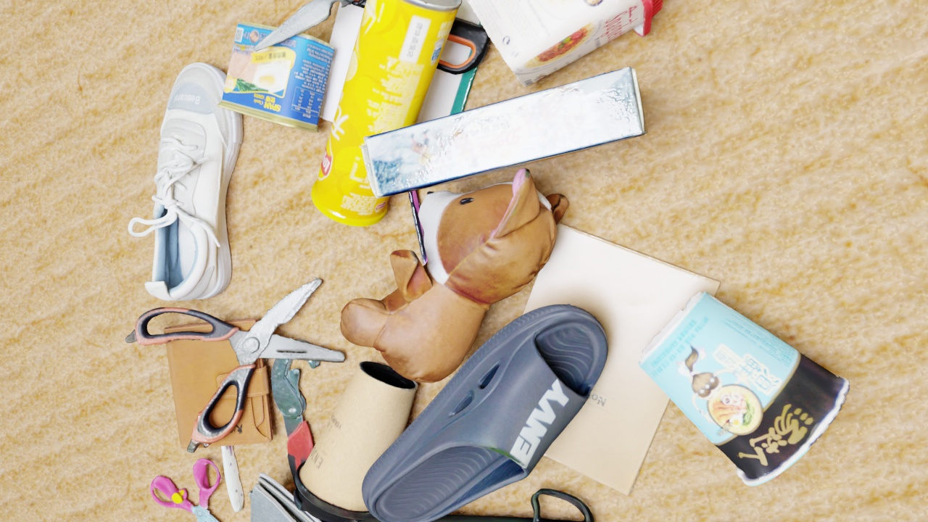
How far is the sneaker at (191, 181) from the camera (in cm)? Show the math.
Opposite edges: (195, 63), (175, 301)
Physical span across the line of sight ≈ 23.8 cm
Apparent span = sqrt((195 - 175)^2 + (301 - 63)^2) = 239 px
Focal length ≈ 670 px
Depth = focal length * physical span / apparent span = 670 * 23.8 / 239 = 66.7 cm
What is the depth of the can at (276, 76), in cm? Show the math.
Opposite edges: (229, 64), (326, 86)
Physical span across the line of sight ≈ 9.5 cm
Apparent span = sqrt((326 - 229)^2 + (86 - 64)^2) = 99 px
Depth = focal length * physical span / apparent span = 670 * 9.5 / 99 = 64.3 cm
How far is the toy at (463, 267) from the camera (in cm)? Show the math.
Opposite edges: (529, 172), (386, 363)
Physical span across the line of sight ≈ 19.9 cm
Apparent span = sqrt((529 - 386)^2 + (363 - 172)^2) = 239 px
Depth = focal length * physical span / apparent span = 670 * 19.9 / 239 = 55.8 cm
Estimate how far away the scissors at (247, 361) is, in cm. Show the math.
Opposite edges: (186, 446), (345, 358)
Physical span across the line of sight ≈ 18.3 cm
Apparent span = sqrt((345 - 186)^2 + (446 - 358)^2) = 182 px
Depth = focal length * physical span / apparent span = 670 * 18.3 / 182 = 67.4 cm
